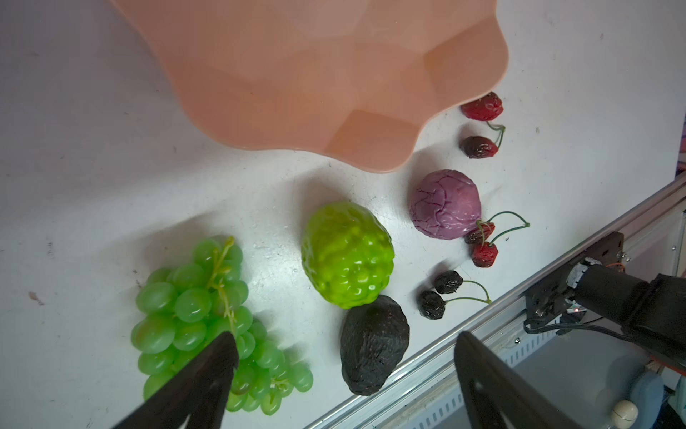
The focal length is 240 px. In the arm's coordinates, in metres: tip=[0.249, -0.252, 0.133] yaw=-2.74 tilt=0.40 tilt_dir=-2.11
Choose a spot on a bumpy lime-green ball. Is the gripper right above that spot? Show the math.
Bumpy lime-green ball: pixel (348, 254)
Where the gripper would land: (302, 258)
Gap right in the image ≈ 0.026 m
Gap up in the image ≈ 0.011 m
Image right, in the arm's axes = (cos(yaw), sin(yaw)) = (cos(-2.74), sin(-2.74)) = (-0.920, -0.391)
Image up, in the arm's axes = (-sin(yaw), cos(yaw)) = (0.391, -0.920)
Move = gap right × image right + gap up × image up = 0.026 × (-0.920, -0.391) + 0.011 × (0.391, -0.920) = (-0.020, -0.020) m
Target = tip + move = (0.249, -0.252) + (-0.020, -0.020) = (0.229, -0.272) m
Distance to move = √((-0.020)² + (-0.020)²) = 0.028 m
Lined up (within 0.02 m)? 0.028 ≥ 0.02, so no
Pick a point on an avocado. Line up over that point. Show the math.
Avocado: pixel (375, 335)
Where the gripper would land: (302, 258)
Gap right in the image ≈ 0.057 m
Gap up in the image ≈ -0.070 m
Image right, in the arm's axes = (cos(yaw), sin(yaw)) = (cos(-2.74), sin(-2.74)) = (-0.920, -0.391)
Image up, in the arm's axes = (-sin(yaw), cos(yaw)) = (0.391, -0.920)
Move = gap right × image right + gap up × image up = 0.057 × (-0.920, -0.391) + (-0.070) × (0.391, -0.920) = (-0.080, 0.042) m
Target = tip + move = (0.249, -0.252) + (-0.080, 0.042) = (0.169, -0.210) m
Distance to move = √((-0.080)² + 0.042²) = 0.090 m
Lined up already (within 0.02 m)? 0.090 ≥ 0.02, so no
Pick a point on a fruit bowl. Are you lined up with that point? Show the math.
Fruit bowl: pixel (329, 78)
Where the gripper would land: (302, 258)
Gap right in the image ≈ 0.029 m
Gap up in the image ≈ 0.119 m
Image right, in the arm's axes = (cos(yaw), sin(yaw)) = (cos(-2.74), sin(-2.74)) = (-0.920, -0.391)
Image up, in the arm's axes = (-sin(yaw), cos(yaw)) = (0.391, -0.920)
Move = gap right × image right + gap up × image up = 0.029 × (-0.920, -0.391) + 0.119 × (0.391, -0.920) = (0.020, -0.121) m
Target = tip + move = (0.249, -0.252) + (0.020, -0.121) = (0.269, -0.373) m
Distance to move = √(0.020² + (-0.121)²) = 0.123 m
Lined up (within 0.02 m)? 0.123 ≥ 0.02, so no
